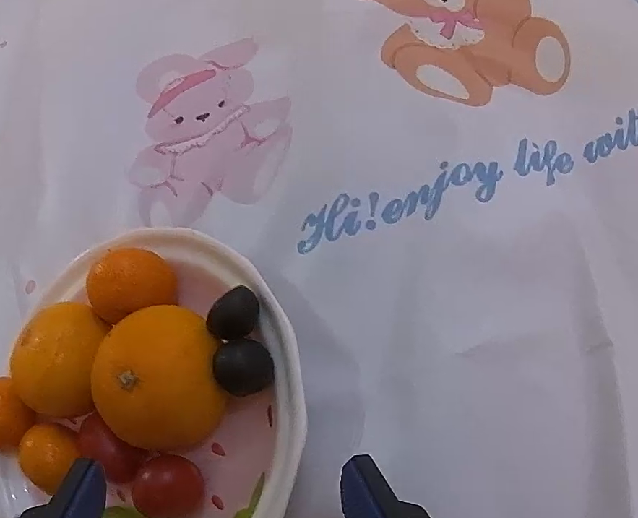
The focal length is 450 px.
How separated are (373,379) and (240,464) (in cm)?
7.0

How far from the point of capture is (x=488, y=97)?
19.4 centimetres

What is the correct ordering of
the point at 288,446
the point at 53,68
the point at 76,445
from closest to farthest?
the point at 288,446, the point at 76,445, the point at 53,68

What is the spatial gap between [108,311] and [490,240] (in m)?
0.171

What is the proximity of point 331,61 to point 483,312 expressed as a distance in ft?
0.510

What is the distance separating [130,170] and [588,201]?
252 millimetres

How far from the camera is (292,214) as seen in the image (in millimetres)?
206

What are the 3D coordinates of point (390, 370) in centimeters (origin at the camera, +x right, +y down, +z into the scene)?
(2.8, 4.1, 16.4)

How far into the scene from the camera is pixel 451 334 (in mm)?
160

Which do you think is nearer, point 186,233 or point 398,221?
point 398,221

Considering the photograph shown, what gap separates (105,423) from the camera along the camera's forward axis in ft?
0.590

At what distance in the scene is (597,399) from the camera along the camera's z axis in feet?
0.437

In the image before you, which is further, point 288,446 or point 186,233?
point 186,233

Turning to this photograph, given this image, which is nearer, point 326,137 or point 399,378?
point 399,378

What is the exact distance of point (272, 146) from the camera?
22.7 cm

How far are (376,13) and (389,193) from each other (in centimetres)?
12.5

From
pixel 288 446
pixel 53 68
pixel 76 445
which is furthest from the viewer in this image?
pixel 53 68

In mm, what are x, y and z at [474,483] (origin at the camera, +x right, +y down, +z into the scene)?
(59, 75, 137)

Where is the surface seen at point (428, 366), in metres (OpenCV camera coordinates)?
(0.041, 0.038, 0.158)

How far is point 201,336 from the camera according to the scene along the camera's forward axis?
0.562 feet

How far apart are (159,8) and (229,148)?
19.0 centimetres

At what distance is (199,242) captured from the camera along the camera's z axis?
0.670 ft

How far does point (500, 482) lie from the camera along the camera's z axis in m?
0.135
